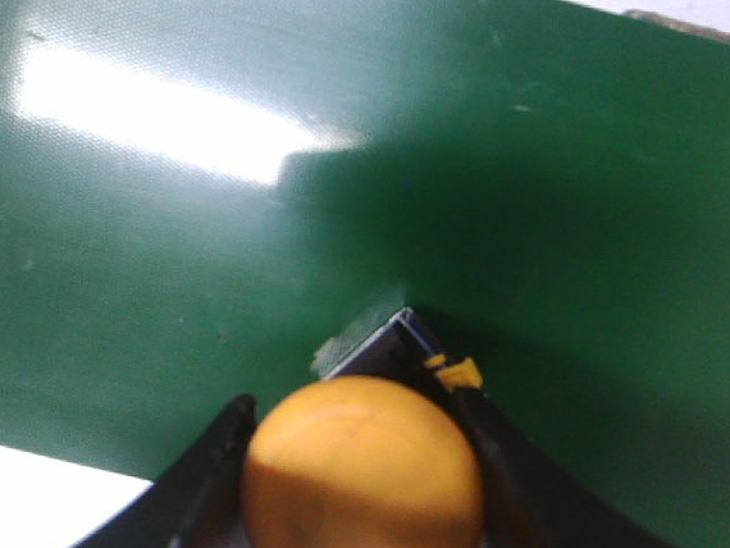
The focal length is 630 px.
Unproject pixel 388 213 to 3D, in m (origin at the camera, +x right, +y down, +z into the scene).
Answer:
(0.006, -0.016, 0.164)

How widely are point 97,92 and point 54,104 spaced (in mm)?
12

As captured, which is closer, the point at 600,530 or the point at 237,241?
the point at 600,530

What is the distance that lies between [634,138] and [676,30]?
0.027m

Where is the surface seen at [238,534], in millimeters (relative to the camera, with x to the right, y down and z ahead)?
(-18, 38, 92)

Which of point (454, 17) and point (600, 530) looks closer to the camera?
point (600, 530)

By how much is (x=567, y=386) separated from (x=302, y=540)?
0.341 feet

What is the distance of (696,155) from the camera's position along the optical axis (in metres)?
0.162

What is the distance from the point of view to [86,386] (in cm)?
17.0

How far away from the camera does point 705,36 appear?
0.158 m

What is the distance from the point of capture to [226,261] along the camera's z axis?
16.5cm

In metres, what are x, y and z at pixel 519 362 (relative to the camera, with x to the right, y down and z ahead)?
(0.041, 0.024, 0.170)

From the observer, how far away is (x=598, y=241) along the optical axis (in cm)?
16.5

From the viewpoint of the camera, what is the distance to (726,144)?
0.531ft

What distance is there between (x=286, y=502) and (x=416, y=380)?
0.140 feet

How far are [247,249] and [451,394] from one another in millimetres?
75

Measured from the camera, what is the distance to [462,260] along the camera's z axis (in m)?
0.166

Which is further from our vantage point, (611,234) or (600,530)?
(611,234)

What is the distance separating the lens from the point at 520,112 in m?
0.160

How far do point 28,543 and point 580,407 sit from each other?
0.164 m

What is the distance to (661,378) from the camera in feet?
0.561
